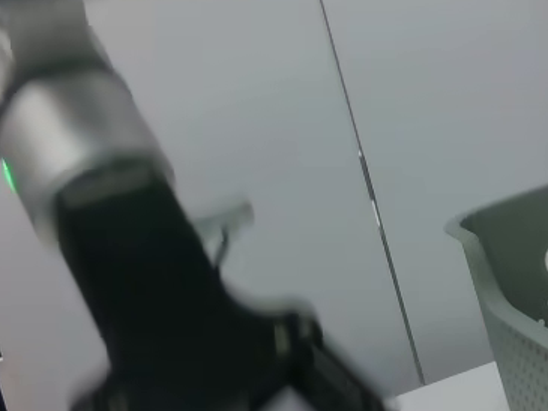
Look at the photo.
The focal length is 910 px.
Which is nearest the camera out of pixel (x=532, y=219) and pixel (x=183, y=45)? Answer in a sentence.
=> Pixel (x=532, y=219) is in front.
Which is nearest the camera out of pixel (x=482, y=221) and pixel (x=280, y=128)? Answer in a sentence.
=> Pixel (x=482, y=221) is in front.
Which is nearest the camera out of pixel (x=410, y=146) and pixel (x=508, y=251)? Answer in a sentence.
=> Pixel (x=508, y=251) is in front.
If I'm looking through this camera, how far away is pixel (x=452, y=144)? Tell me briefly.
=> About 87.8 centimeters.
What is the distance between pixel (x=280, y=128) and pixel (x=410, y=146), measured point to point? Answer in a sentence.
=> It comes to 12.8 centimeters.
